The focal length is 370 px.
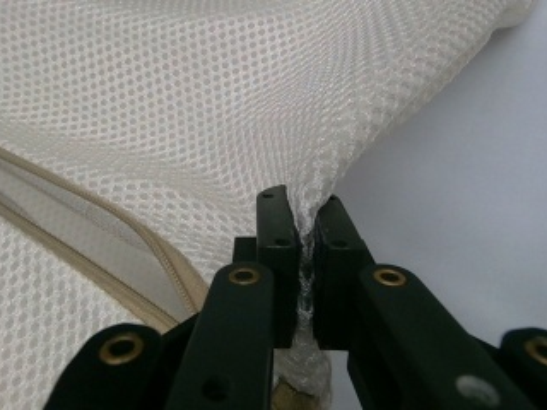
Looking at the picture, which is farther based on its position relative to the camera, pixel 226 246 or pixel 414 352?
pixel 226 246

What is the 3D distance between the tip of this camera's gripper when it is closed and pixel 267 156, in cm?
4.5

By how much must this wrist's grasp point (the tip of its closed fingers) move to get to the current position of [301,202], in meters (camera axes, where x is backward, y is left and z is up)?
(0.017, -0.002, 0.007)

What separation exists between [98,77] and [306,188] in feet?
0.46

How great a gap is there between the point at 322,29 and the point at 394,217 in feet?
0.31

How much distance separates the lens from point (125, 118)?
0.18 meters

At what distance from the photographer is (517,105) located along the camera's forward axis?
0.576ft

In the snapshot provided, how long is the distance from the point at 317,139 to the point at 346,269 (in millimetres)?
53

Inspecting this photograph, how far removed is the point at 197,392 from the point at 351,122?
8.2 centimetres

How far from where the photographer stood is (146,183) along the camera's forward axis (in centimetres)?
14.5

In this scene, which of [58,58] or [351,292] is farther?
[58,58]

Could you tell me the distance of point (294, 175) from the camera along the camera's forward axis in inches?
4.37

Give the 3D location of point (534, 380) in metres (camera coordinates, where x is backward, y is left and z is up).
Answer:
(-0.053, -0.036, -0.025)

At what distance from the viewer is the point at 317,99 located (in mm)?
146

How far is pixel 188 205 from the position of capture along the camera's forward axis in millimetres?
135

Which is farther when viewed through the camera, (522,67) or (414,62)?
(522,67)

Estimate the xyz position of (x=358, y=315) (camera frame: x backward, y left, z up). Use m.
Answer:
(-0.073, -0.017, -0.022)

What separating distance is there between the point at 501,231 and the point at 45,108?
0.21 meters

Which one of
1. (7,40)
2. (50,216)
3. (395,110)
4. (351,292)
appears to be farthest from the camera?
(7,40)

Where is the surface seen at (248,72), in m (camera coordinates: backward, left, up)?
(-0.179, 0.012, 0.064)

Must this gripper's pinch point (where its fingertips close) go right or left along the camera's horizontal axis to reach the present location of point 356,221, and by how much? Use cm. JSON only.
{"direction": "right", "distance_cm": 2.9}

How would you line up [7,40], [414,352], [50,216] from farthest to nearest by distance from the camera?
1. [7,40]
2. [50,216]
3. [414,352]

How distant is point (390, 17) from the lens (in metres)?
0.15

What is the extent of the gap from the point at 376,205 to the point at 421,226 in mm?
19

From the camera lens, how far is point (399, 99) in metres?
0.11

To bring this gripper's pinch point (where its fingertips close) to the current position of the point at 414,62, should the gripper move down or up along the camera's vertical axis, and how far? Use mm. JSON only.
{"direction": "up", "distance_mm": 52}

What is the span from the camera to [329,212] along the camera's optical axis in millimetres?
91
